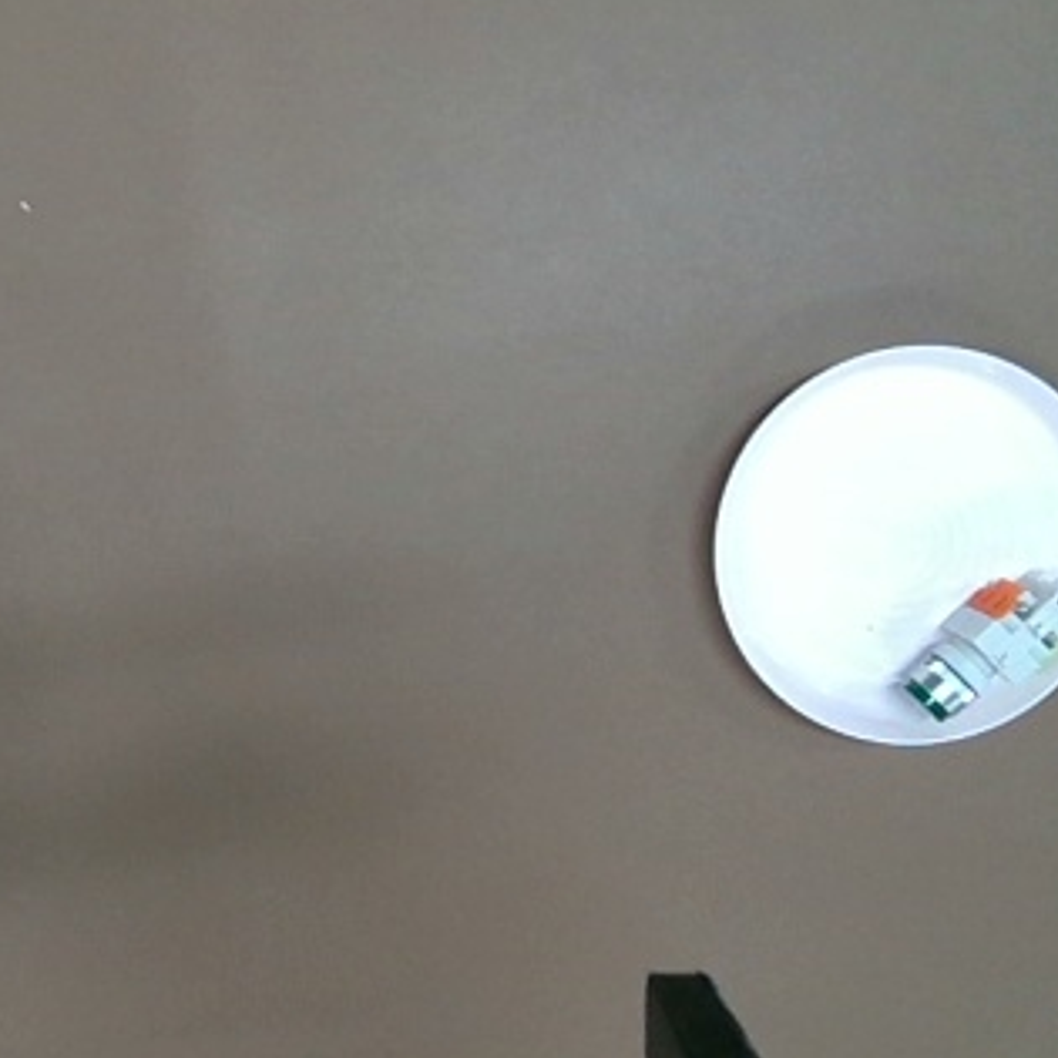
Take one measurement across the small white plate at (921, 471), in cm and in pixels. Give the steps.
Real size ≈ 18.4 cm
Edge pixels: (920, 347), (920, 743)
Apparent size = 743 - 347 = 396 px
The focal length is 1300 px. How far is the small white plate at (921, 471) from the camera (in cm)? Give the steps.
Distance from the camera = focal length * real size / apparent size = 1300 * 18.4 / 396 = 60.4 cm
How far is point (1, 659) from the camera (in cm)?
63.9
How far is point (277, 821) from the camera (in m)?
0.641
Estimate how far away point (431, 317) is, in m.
0.611
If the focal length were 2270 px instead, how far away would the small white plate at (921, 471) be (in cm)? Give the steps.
Distance from the camera = focal length * real size / apparent size = 2270 * 18.4 / 396 = 105.5 cm
